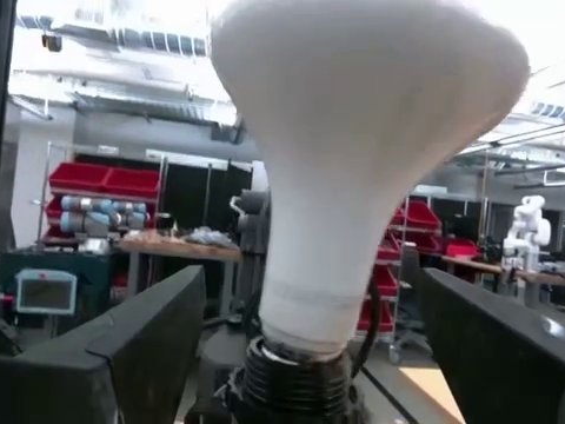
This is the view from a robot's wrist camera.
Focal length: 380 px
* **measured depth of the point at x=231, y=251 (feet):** 7.0
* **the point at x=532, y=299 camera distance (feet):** 9.4
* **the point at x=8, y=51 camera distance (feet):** 1.5
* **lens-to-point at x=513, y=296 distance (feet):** 10.2
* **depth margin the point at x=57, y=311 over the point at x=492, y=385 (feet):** 6.0
